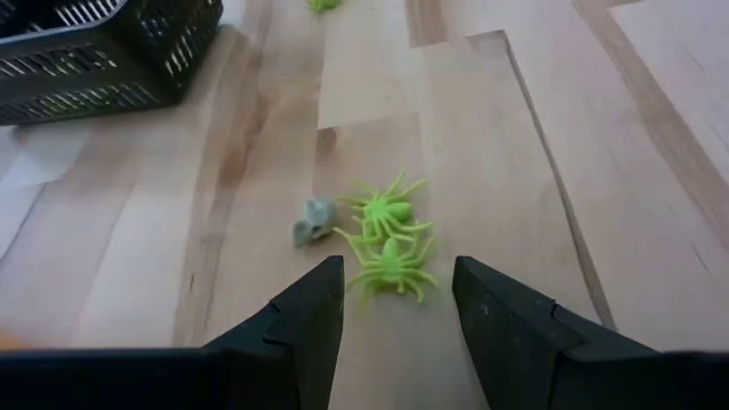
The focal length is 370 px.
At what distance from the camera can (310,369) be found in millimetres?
66

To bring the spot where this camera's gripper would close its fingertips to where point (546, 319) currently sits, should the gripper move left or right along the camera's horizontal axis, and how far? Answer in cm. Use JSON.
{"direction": "right", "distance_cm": 2.3}

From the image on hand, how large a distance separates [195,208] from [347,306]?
80mm

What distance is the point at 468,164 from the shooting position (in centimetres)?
13.3

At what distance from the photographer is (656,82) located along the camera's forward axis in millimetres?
134

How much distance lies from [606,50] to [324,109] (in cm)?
11.9

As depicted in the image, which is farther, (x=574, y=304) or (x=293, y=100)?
(x=293, y=100)

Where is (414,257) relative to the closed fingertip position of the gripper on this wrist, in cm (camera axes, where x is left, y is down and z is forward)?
(-0.5, -0.3, 0.8)

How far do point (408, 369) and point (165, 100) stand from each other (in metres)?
0.17

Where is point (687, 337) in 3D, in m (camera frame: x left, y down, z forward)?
(-0.079, 0.032, 0.091)

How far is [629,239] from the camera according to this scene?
106 mm

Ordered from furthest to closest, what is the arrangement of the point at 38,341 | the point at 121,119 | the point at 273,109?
1. the point at 121,119
2. the point at 273,109
3. the point at 38,341

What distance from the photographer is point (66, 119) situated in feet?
0.68

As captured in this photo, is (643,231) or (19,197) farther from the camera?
(19,197)

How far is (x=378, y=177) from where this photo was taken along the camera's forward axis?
13.9 centimetres

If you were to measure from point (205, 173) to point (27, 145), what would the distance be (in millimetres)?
131

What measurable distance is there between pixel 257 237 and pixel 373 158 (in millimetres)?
53

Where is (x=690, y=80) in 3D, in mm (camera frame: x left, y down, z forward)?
(-116, -46, 131)

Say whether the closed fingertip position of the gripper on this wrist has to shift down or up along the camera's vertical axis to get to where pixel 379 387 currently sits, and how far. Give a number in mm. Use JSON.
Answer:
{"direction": "down", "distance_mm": 30}

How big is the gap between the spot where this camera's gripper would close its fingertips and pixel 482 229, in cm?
3.1

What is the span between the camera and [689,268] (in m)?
0.10

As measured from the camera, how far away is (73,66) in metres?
0.16

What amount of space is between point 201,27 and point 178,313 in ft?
0.54

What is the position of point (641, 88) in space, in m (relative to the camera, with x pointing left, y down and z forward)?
(-0.101, -0.044, 0.134)

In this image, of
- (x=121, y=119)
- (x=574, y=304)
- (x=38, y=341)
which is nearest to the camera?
(x=574, y=304)

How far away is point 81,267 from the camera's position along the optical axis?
0.485ft

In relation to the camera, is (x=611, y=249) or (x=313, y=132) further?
(x=313, y=132)
